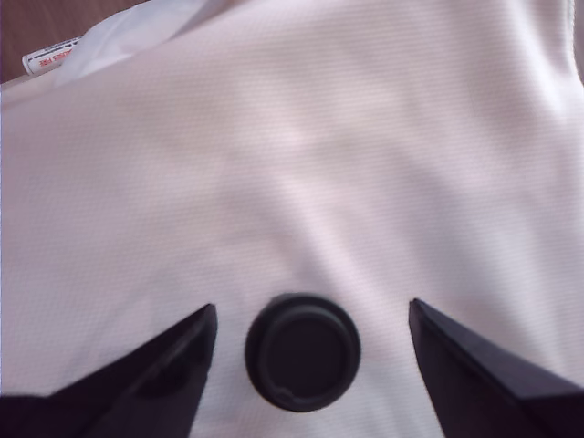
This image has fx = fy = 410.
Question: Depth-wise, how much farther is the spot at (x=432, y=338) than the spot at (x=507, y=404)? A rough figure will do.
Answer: About 31 mm further away.

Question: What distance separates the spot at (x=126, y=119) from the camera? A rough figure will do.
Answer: It's about 143 mm away.

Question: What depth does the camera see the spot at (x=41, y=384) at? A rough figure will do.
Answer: 143 mm, roughly.

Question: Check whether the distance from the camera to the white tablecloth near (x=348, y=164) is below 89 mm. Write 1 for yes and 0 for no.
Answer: 0

